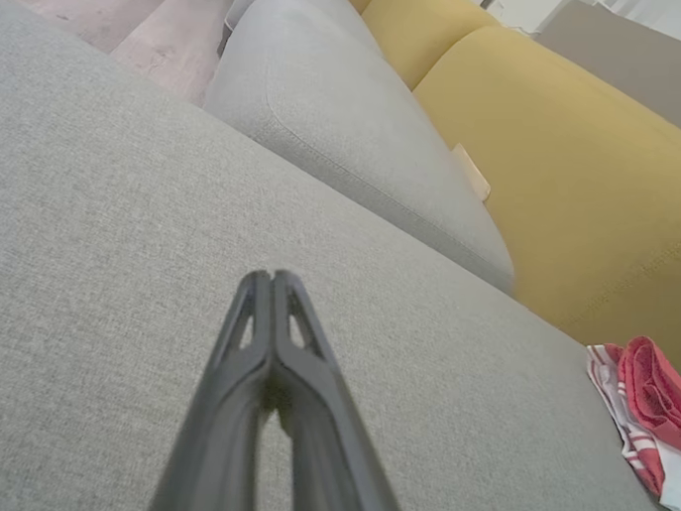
The camera is separated from the surface at (593, 323) by 33.4 inches.
Weighing the surface at (426, 311) against the surface at (557, 507) for camera distance, the nearer is the surface at (557, 507).
Measured in 3D, the distance from the surface at (25, 218) to the surface at (557, 507) is 14.1 inches.
The range from the camera to the surface at (13, 506) is 5.4 inches.
